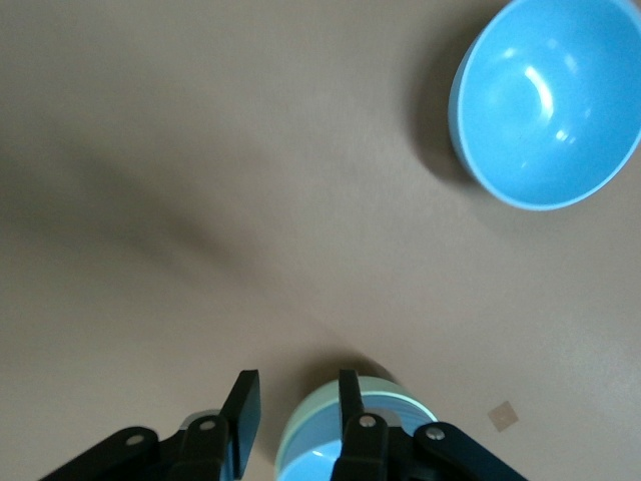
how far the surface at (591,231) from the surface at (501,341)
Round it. 12 centimeters
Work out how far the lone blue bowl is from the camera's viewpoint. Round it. 28 centimeters
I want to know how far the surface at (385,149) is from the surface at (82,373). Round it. 29 centimeters
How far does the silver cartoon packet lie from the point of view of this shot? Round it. not visible
